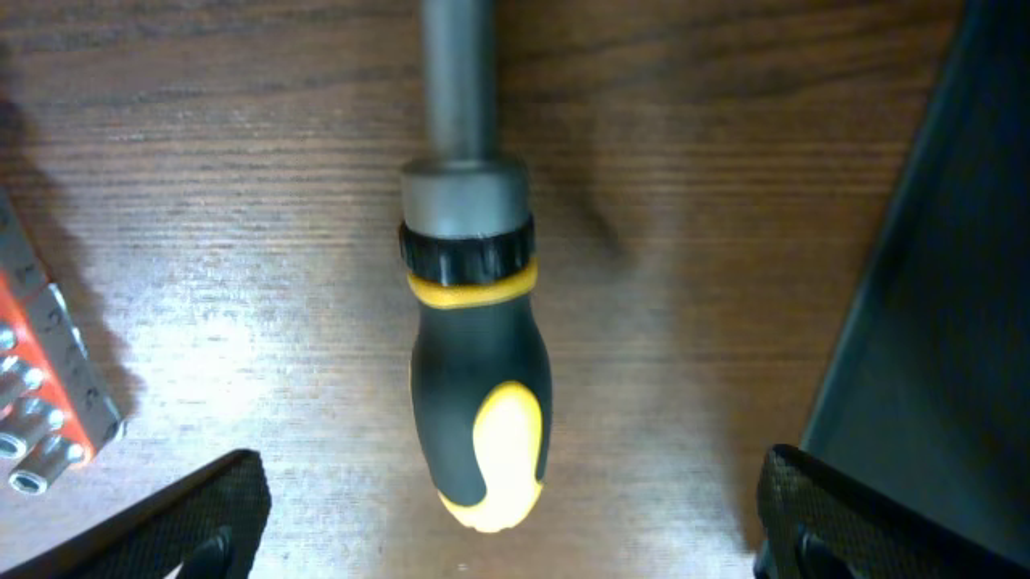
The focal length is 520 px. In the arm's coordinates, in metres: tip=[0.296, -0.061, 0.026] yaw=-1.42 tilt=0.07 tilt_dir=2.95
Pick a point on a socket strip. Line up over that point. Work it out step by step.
Socket strip: pixel (61, 420)
Where the gripper would land: (513, 447)
Gap right in the image ≈ -0.109 m
Gap up in the image ≈ -0.014 m (as if seen from straight overhead; perspective puts the point's pixel above the landing spot)
Image right, in the arm's axes = (cos(yaw), sin(yaw)) = (cos(-1.42), sin(-1.42)) = (0.150, -0.989)
Image up, in the arm's axes = (-sin(yaw), cos(yaw)) = (0.989, 0.150)
Move = gap right × image right + gap up × image up = -0.109 × (0.150, -0.989) + (-0.014) × (0.989, 0.150) = (-0.030, 0.106) m
New position = tip + move = (0.296, -0.061) + (-0.030, 0.106) = (0.266, 0.045) m
Distance to move = √((-0.030)² + 0.106²) = 0.110 m
Lined up before the move (within 0.02 m)? 0.110 ≥ 0.02, so no
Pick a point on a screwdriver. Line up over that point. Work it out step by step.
Screwdriver: pixel (480, 369)
Where the gripper would land: (513, 447)
Gap right in the image ≈ -0.006 m
Gap up in the image ≈ 0.017 m
Image right, in the arm's axes = (cos(yaw), sin(yaw)) = (cos(-1.42), sin(-1.42)) = (0.150, -0.989)
Image up, in the arm's axes = (-sin(yaw), cos(yaw)) = (0.989, 0.150)
Move = gap right × image right + gap up × image up = -0.006 × (0.150, -0.989) + 0.017 × (0.989, 0.150) = (0.016, 0.008) m
New position = tip + move = (0.296, -0.061) + (0.016, 0.008) = (0.312, -0.053) m
Distance to move = √(0.016² + 0.008²) = 0.018 m
Lined up before the move (within 0.02 m)? 0.018 < 0.02, so yes
